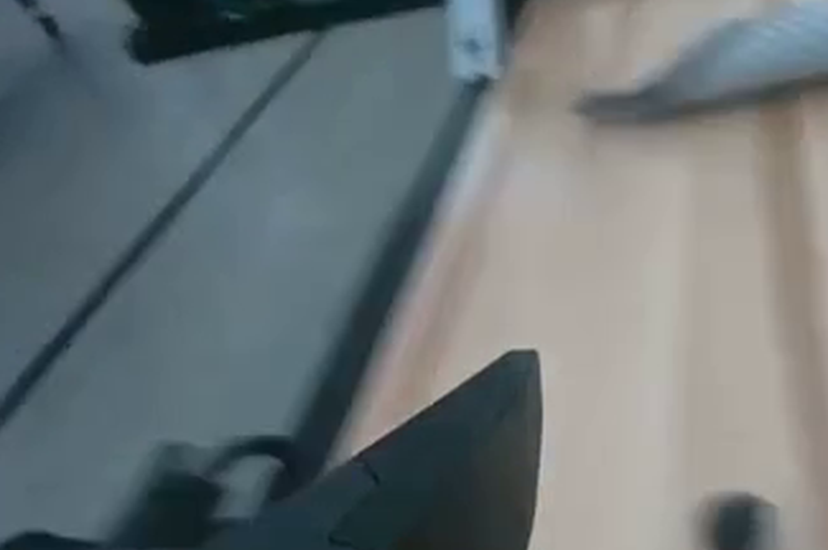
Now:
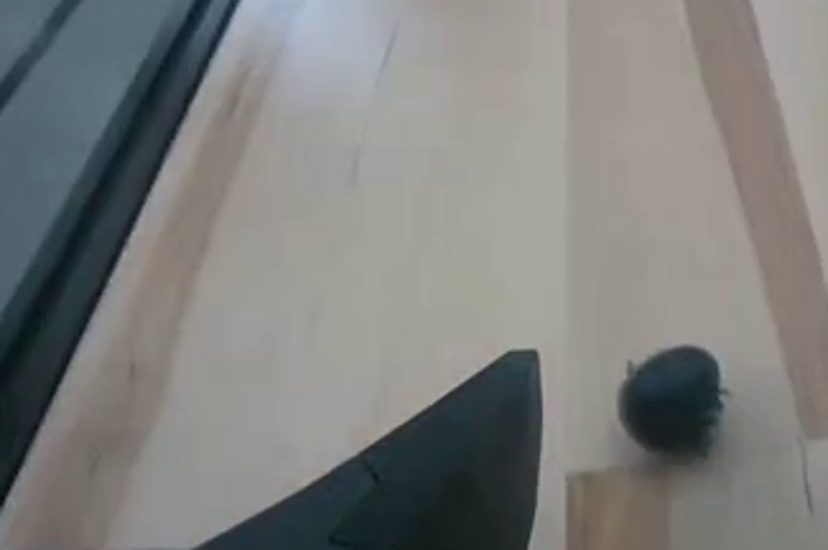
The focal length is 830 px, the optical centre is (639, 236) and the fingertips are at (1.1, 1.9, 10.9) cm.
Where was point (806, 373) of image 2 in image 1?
out of view
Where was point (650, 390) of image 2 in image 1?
[719, 517]
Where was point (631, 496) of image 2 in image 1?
out of view
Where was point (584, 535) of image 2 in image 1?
out of view
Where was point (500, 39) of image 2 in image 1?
[632, 248]
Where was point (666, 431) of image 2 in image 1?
[729, 545]
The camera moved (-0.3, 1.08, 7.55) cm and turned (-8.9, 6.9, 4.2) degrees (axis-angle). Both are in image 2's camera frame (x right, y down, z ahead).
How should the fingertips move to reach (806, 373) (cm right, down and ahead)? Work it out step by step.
In image 1: out of view, so can't triangulate
Depth by eye ≈ 12.5 cm
Right of the camera = (x - centre x) * depth / focal length = (806 - 639) * 12.5 / 830 = 2.5 cm
Down from the camera = (y - centre y) * depth / focal length = (373 - 236) * 12.5 / 830 = 2.1 cm
From the fingertips = (right, down, depth) - fingertips = (2.5, 2.1, 12.5) - (1.1, 1.9, 10.9) = (1.4, 0.2, 1.6) cm
Between the fingers? maybe
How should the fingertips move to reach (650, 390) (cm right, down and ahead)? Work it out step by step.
In image 1: (719, 517)
Lens distortion: small
Corrected for the turn = (719, 517) rotated by (8.9, -6.9, -4.2) degrees = (632, 376)
Parallax in x = 632 - 650 = -18 px
Pixels from centre = 632 - 639 = -7 px
Depth = (focal length * move right - pixels from centre * move ahead) / parallax = (830 * (-0.3) - (-7) * 7.55) / (-18) = (-249 - (-52.85)) / (-18) = -196.15 / (-18) = 10.9 cm
Right of the camera = (x - centre x) * depth / focal length = (650 - 639) * 10.9 / 830 = 0.1 cm
Down from the camera = (y - centre y) * depth / focal length = (390 - 236) * 10.9 / 830 = 2.0 cm
From the fingertips = (right, down, depth) - fingertips = (0.1, 2.0, 10.9) - (1.1, 1.9, 10.9) = (-1.0, 0.1, 0.0) cm
Between the fingers? yes
